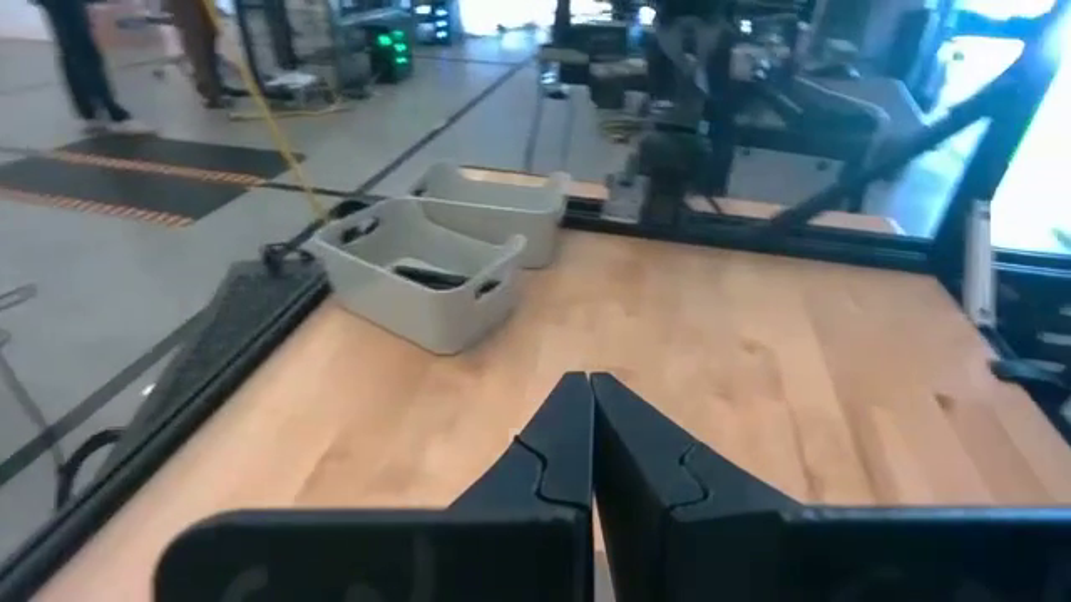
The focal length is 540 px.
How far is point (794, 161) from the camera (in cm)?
112.1
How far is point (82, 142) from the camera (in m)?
3.46
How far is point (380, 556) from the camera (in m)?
0.04
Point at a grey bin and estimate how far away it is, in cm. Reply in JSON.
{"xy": [444, 318], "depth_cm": 50.1}
